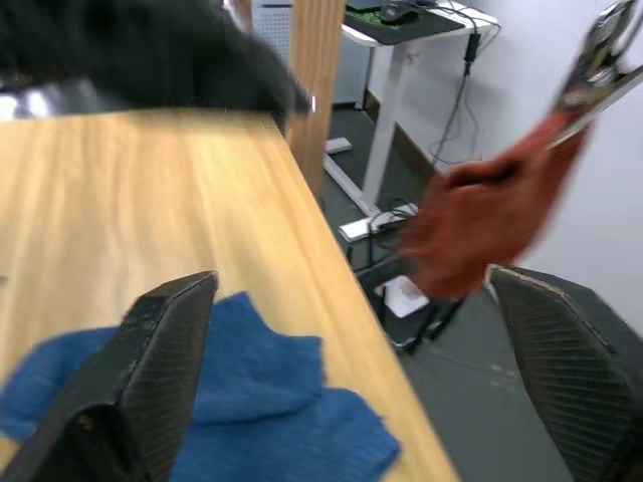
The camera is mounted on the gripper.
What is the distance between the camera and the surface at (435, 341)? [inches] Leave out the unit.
40.1
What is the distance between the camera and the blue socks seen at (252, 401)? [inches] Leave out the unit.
9.0
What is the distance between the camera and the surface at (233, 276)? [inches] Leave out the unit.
12.2
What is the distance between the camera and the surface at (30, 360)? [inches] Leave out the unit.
9.0
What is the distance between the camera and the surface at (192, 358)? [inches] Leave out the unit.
3.4
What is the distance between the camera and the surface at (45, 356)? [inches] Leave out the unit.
9.1
